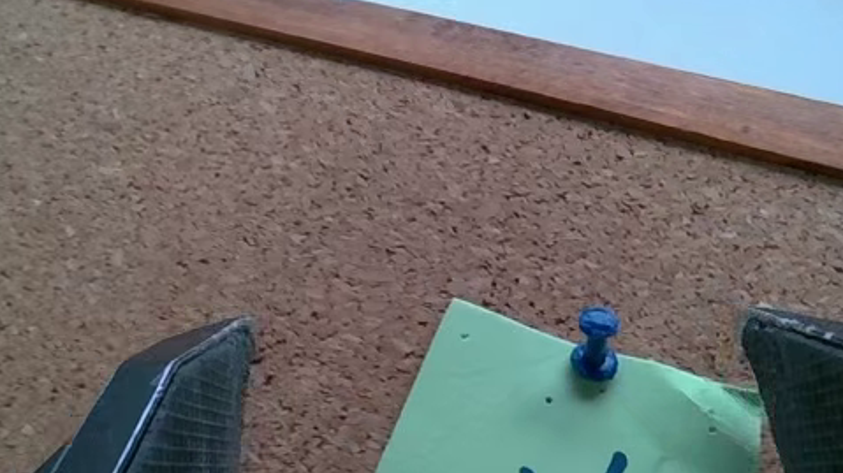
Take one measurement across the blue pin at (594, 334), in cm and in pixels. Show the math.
True size ≈ 1.2 cm
Endpoints: (593, 380), (596, 306)
Apparent size = √((596 − 593)² + (380 − 306)²) = 74 px
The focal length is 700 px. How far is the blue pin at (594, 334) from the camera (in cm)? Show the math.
Depth = focal length × true size ÷ apparent size = 700 × 1.2 ÷ 74 = 11.4 cm
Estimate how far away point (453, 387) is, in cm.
11.3
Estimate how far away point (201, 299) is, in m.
0.126
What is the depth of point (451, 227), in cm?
13.2
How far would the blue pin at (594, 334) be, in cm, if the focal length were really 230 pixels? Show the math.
Depth = focal length × true size ÷ apparent size = 230 × 1.2 ÷ 74 = 3.7 cm
